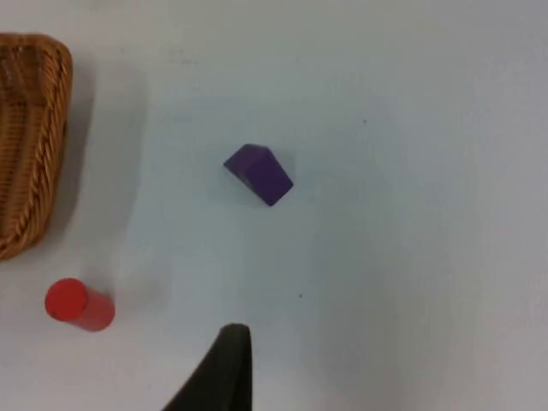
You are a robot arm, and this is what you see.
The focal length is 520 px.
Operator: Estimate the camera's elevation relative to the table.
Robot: 40.1 cm
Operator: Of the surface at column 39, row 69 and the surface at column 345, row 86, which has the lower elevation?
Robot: the surface at column 345, row 86
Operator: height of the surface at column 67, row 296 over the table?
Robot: 6.1 cm
